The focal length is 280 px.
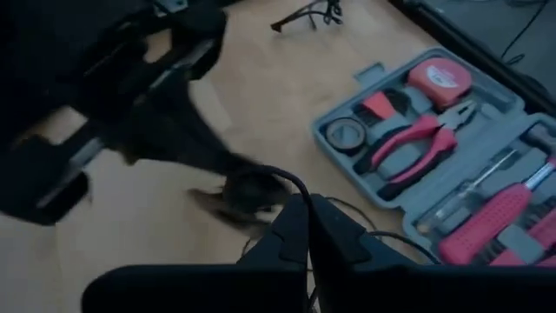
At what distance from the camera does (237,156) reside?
199 millimetres

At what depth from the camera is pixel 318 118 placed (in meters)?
0.304

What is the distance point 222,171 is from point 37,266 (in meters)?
0.239

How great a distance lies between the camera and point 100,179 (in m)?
0.319

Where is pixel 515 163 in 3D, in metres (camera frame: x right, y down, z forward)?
(0.228, 0.005, 0.269)

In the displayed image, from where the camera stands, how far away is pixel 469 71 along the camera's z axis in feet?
1.060

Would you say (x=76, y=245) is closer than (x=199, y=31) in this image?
No

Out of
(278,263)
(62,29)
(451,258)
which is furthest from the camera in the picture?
(451,258)

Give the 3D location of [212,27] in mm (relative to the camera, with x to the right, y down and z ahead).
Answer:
(-50, -96, 205)

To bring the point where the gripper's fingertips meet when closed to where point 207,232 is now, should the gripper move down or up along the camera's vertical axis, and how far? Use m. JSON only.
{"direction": "down", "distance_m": 0.056}

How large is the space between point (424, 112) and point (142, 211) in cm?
32.3

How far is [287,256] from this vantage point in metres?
0.060

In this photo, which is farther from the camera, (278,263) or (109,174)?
(109,174)

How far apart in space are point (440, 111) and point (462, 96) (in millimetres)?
33

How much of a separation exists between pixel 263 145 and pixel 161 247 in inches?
5.89

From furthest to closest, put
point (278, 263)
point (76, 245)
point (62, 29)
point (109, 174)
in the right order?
point (109, 174) > point (76, 245) > point (62, 29) > point (278, 263)

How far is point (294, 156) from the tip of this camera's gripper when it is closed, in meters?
0.204

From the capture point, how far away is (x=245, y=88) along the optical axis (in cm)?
36.8

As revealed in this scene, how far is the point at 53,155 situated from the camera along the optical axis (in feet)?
0.490

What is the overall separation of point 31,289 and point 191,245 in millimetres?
156

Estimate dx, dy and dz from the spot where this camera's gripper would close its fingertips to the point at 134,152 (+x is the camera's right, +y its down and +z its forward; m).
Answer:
(-0.108, -0.022, 0.079)

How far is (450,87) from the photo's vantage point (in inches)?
12.08

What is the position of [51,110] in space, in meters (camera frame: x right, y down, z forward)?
(-0.305, -0.063, 0.371)

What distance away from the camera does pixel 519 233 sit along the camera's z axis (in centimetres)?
23.8

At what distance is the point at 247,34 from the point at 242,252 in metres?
0.314

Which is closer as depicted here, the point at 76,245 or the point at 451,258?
the point at 451,258

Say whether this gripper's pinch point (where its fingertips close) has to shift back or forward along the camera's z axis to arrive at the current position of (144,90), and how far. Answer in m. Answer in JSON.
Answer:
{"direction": "forward", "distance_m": 0.073}
